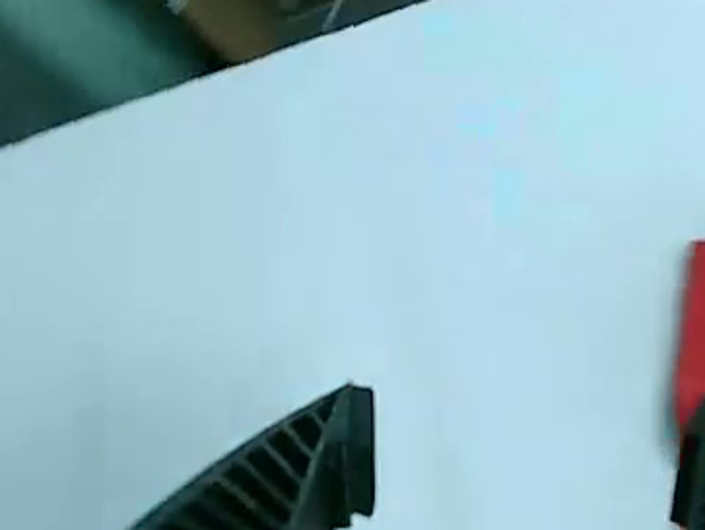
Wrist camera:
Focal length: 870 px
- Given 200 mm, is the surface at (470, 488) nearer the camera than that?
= no
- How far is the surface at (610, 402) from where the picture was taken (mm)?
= 345
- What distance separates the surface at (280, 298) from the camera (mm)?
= 421
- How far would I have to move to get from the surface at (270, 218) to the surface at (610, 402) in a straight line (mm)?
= 190
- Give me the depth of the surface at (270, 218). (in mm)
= 442
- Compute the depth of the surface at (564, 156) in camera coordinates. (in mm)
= 396
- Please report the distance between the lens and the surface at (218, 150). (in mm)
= 470
